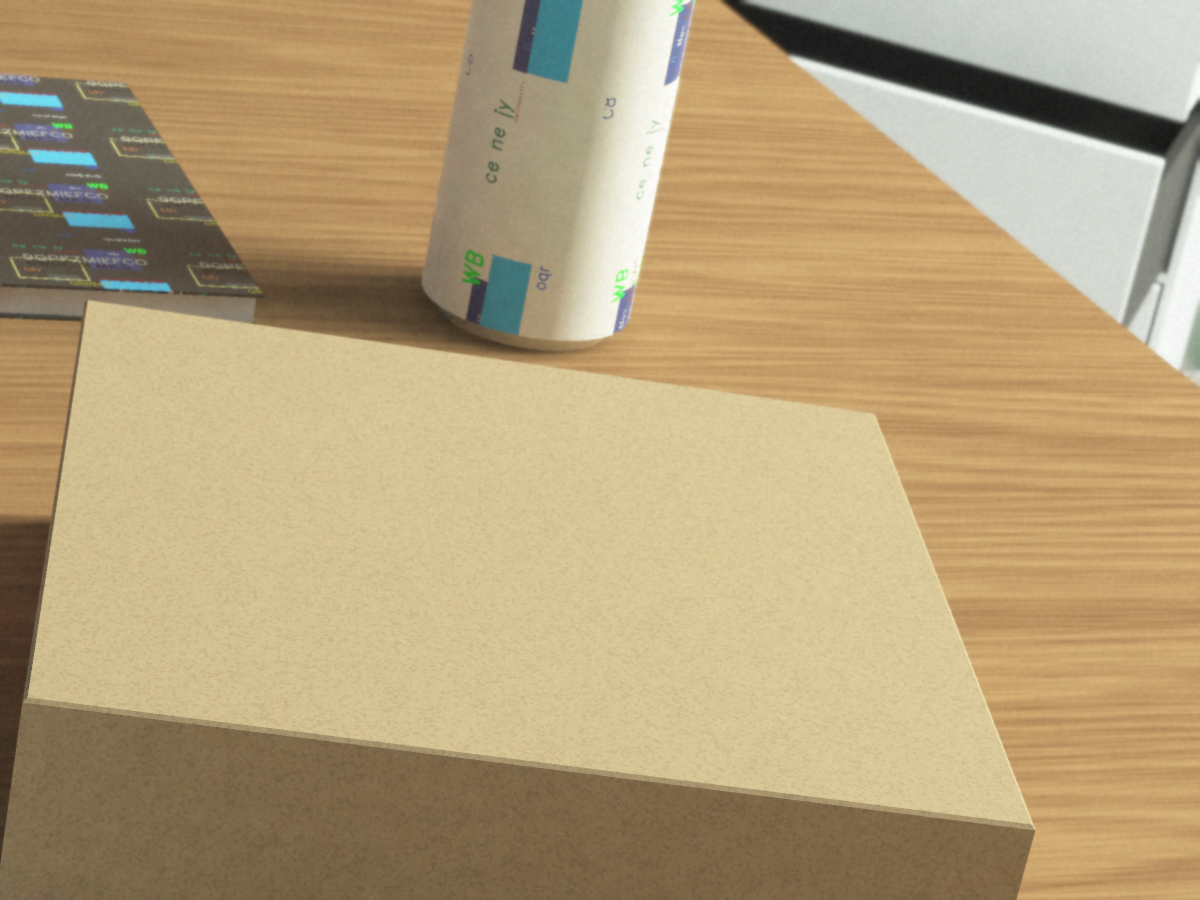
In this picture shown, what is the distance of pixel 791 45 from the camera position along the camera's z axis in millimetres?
2685

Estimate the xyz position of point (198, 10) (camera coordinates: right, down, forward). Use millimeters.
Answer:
(-150, -164, 1266)

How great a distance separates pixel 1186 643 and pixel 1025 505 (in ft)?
0.274

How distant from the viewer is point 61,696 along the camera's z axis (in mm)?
646

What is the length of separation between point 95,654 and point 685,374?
0.385 m

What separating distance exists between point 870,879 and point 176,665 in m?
0.143

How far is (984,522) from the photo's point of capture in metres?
0.962

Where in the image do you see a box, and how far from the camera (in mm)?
(484, 640), 701 mm

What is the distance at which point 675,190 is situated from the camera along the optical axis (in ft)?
3.870

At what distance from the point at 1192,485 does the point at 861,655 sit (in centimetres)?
31.6

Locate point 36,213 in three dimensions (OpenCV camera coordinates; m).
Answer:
(-0.168, -0.070, 1.014)

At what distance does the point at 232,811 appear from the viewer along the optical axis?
2.152 feet

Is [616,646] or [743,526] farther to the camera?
[743,526]

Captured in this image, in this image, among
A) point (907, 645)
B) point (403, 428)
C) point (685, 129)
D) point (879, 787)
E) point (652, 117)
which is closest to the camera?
point (879, 787)

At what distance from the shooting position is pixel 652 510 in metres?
0.777

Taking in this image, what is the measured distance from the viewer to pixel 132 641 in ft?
2.203

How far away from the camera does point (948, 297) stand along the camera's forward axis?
1.131 metres

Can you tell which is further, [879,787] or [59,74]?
[59,74]
